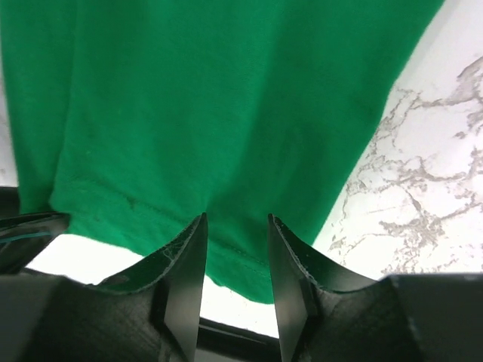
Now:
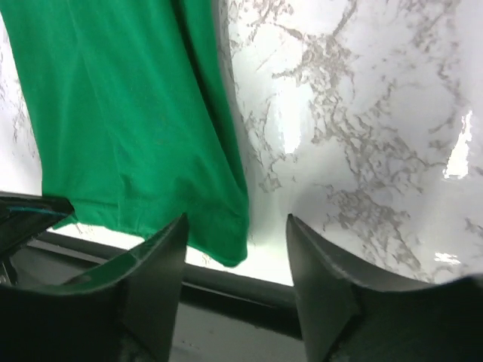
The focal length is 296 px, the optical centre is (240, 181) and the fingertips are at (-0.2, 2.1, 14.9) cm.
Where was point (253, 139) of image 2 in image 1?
[333, 254]
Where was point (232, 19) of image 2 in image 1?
[373, 167]
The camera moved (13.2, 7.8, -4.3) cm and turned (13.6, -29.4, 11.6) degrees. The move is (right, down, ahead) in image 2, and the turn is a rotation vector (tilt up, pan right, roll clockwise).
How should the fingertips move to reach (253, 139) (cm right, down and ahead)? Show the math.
Match in image 1: (333, 254)
Lens distortion: small
With the camera's turn undone = (333, 254) rotated by (-13.6, 29.4, -11.6) degrees = (617, 335)
Shift in x = 617 - 253 = 364 px
Pixels from centre = 617 - 240 = 377 px
Depth = (focal length * move right - pixels from centre * move ahead) / shift = (296 * 13.2 - 377 * (-4.3)) / 364 = (3907.2 - (-1621.1)) / 364 = 5528.3 / 364 = 15.2 cm
Right of the camera = (x - centre x) * depth / focal length = (253 - 240) * 15.2 / 296 = 0.7 cm
Down from the camera = (y - centre y) * depth / focal length = (139 - 181) * 15.2 / 296 = -2.2 cm
Offset = (right, down, depth) - fingertips = (0.7, -2.2, 15.2) - (-0.2, 2.1, 14.9) = (0.9, -4.3, 0.3) cm
Between the fingers? no
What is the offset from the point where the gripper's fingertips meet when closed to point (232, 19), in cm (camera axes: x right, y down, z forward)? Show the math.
Match in image 1: (373, 167)
Lens distortion: small
With the camera's turn undone = (373, 167) rotated by (-13.6, 29.4, -11.6) degrees = (641, 188)
Shift in x = 641 - 232 = 409 px
Pixels from centre = 641 - 240 = 401 px
Depth = (focal length * move right - pixels from centre * move ahead) / shift = (296 * 13.2 - 401 * (-4.3)) / 409 = (3907.2 - (-1724.3)) / 409 = 5631.5 / 409 = 13.8 cm
Right of the camera = (x - centre x) * depth / focal length = (232 - 240) * 13.8 / 296 = -0.4 cm
Down from the camera = (y - centre y) * depth / focal length = (19 - 181) * 13.8 / 296 = -7.6 cm
Offset = (right, down, depth) - fingertips = (-0.4, -7.6, 13.8) - (-0.2, 2.1, 14.9) = (-0.2, -9.7, -1.1) cm
Between the fingers? no
